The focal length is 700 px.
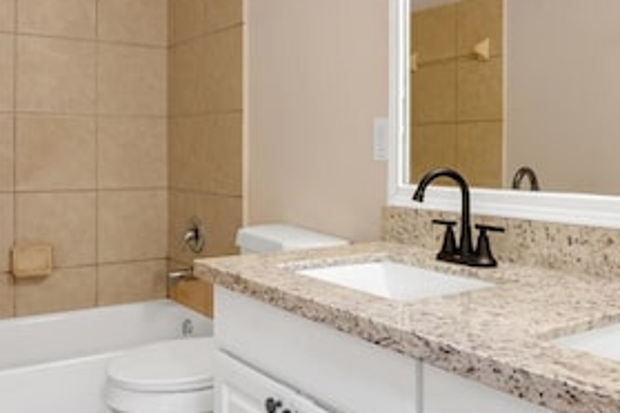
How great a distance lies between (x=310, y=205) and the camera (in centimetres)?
229

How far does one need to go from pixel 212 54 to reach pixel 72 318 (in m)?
1.28

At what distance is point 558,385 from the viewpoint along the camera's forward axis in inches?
30.6

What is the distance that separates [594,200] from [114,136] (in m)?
2.33

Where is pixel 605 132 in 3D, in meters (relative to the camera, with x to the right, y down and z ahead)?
(0.61, -0.15, 1.41)

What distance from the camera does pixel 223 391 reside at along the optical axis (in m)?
1.60

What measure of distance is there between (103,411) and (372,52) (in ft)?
5.21

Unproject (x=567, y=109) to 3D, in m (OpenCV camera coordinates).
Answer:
(0.56, -0.21, 1.49)

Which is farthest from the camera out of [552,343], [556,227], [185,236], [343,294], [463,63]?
[185,236]

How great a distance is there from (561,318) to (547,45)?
73 cm

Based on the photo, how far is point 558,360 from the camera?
844 millimetres

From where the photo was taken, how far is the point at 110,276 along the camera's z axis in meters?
3.21

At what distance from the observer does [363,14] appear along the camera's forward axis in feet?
6.59

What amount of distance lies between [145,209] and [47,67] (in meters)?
0.76

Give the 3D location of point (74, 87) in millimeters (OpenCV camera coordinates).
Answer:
(-1030, -527, 3080)

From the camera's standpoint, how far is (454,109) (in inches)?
69.1

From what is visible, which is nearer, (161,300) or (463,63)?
(463,63)

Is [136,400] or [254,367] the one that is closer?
[254,367]

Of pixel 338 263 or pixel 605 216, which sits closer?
pixel 605 216

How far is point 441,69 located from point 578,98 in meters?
0.41

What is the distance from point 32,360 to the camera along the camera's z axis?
296 centimetres

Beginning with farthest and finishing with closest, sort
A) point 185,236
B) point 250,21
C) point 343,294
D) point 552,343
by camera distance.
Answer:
point 185,236
point 250,21
point 343,294
point 552,343

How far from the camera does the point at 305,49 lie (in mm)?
2277
